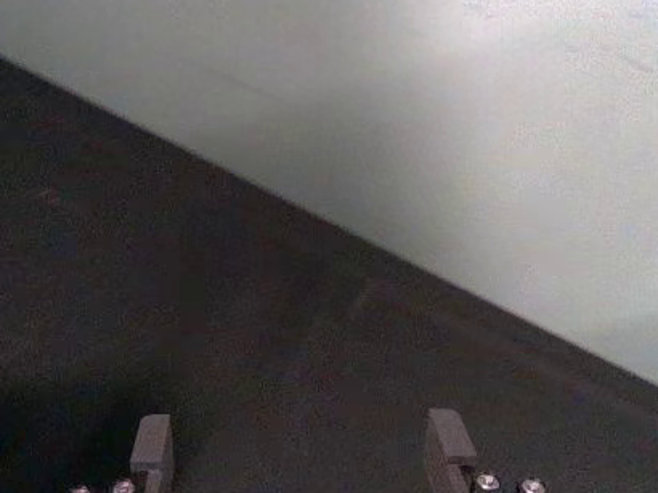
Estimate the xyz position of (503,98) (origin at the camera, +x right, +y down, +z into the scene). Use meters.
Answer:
(0.179, -0.154, 0.668)

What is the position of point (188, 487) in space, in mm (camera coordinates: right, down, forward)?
(-55, 94, 249)

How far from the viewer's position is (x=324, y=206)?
78.4cm

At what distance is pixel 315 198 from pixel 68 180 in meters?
0.441

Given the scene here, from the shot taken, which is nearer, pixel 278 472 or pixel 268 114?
pixel 278 472

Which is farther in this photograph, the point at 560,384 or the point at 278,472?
the point at 560,384

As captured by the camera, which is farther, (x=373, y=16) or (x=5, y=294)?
(x=373, y=16)

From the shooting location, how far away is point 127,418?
261mm

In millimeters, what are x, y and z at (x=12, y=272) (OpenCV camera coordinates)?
(-155, 13, 296)

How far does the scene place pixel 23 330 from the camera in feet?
0.894

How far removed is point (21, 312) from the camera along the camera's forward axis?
0.280 metres

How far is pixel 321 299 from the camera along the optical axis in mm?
368

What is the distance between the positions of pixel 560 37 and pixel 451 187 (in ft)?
0.626

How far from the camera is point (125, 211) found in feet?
1.197

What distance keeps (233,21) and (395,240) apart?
1.056ft

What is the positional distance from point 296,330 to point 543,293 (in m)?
0.493

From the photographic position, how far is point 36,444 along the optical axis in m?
0.237

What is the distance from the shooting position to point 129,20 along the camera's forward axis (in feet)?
2.416

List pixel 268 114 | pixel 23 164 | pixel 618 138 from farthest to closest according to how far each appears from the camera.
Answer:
pixel 268 114 > pixel 618 138 > pixel 23 164

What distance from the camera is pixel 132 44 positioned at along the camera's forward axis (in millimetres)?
751

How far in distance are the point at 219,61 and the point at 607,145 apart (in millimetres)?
430

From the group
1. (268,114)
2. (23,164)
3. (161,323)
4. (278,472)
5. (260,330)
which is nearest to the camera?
(278,472)

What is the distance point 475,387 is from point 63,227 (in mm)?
241
